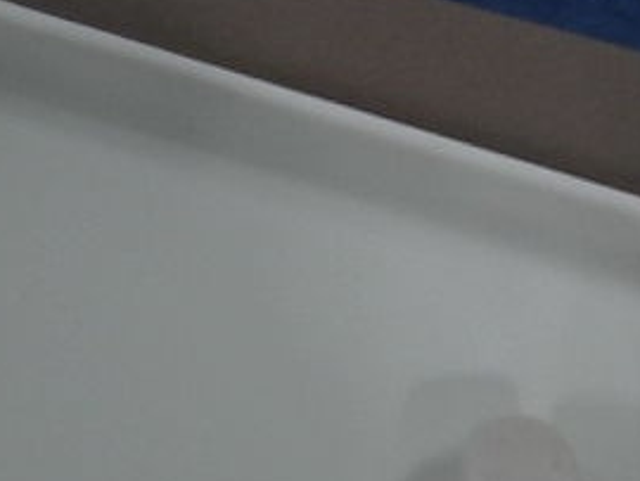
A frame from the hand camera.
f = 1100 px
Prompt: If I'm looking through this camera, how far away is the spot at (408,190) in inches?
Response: 6.9 inches

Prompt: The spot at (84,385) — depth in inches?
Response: 7.0 inches

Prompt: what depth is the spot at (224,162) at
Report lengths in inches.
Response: 7.1 inches

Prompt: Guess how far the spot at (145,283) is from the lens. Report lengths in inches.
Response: 7.0 inches

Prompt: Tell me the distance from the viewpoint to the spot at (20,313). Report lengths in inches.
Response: 7.1 inches

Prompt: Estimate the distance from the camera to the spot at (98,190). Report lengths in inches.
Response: 7.2 inches

